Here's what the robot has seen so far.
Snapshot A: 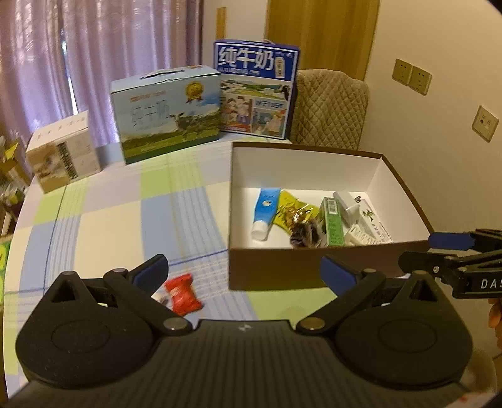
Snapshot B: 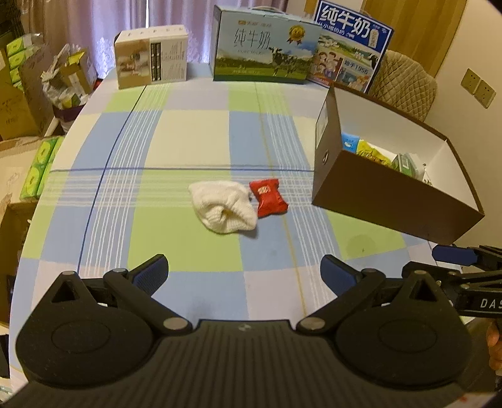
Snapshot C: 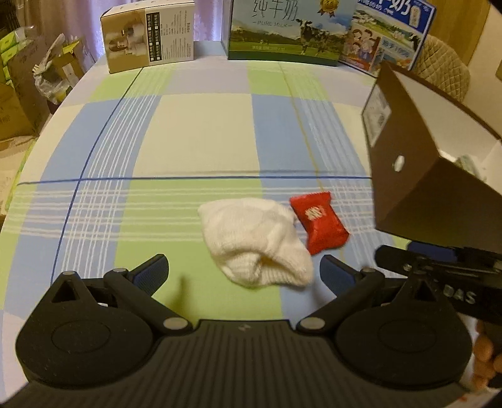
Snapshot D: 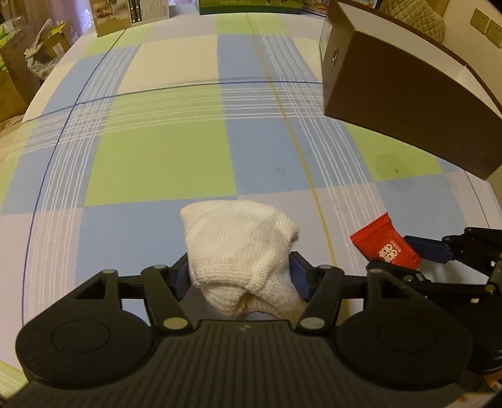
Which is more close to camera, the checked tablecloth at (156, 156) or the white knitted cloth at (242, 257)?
the white knitted cloth
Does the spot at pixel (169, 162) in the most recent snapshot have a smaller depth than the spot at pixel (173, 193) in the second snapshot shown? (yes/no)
yes
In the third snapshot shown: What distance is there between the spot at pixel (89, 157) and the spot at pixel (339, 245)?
31.0 centimetres
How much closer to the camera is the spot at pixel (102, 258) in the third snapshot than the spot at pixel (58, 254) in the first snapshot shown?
15.8 centimetres
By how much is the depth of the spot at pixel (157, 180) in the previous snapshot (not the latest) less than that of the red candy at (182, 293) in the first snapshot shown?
7.0 centimetres
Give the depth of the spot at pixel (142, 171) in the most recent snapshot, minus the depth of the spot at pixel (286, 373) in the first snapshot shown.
16.6 centimetres
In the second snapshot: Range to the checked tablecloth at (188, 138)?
41.3 centimetres
